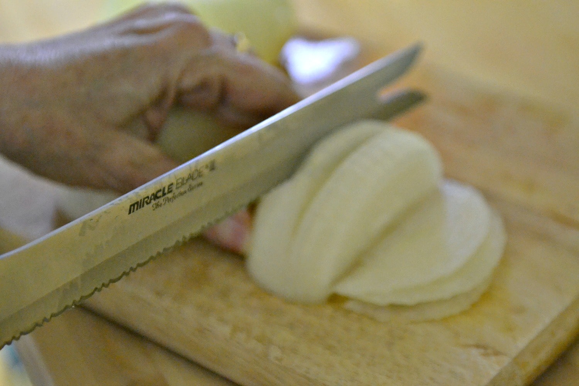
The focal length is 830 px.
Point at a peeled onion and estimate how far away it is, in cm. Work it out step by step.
Location: (373, 224)
Edges: (253, 222), (502, 226)
Size in the image = sqrt((502 - 253)^2 + (226 - 222)^2) = 249 px
Actual size: about 11.0 cm
Distance from the camera = focal length * actual size / size in the image = 830 * 11.0 / 249 = 36.7 cm
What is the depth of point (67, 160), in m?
0.37
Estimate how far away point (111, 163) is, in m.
0.37
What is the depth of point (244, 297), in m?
0.36
